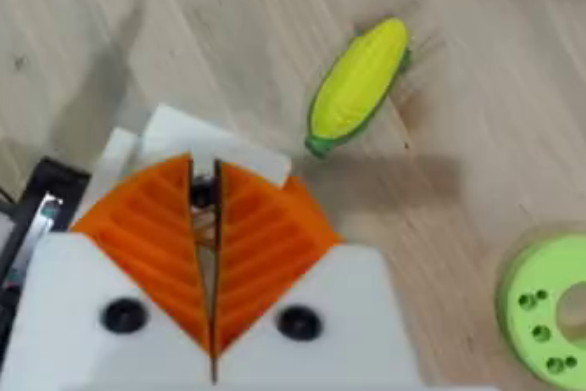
> Give an estimate of the overall length of the yellow vegetable. (Unit: inches) Roughly is fine.
Approx. 4 inches
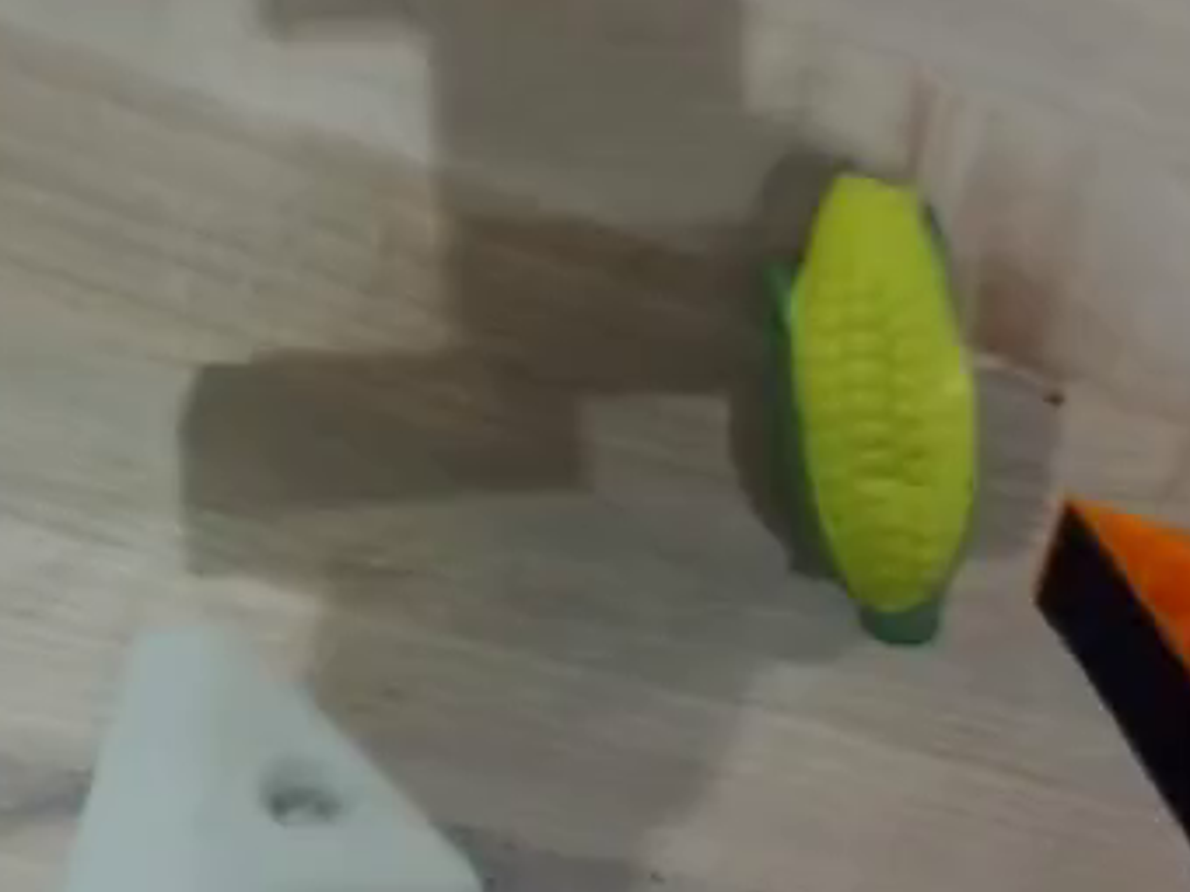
> Give an estimate of the overall length of the vegetable. (Unit: inches) Roughly is fine.
Approx. 4 inches
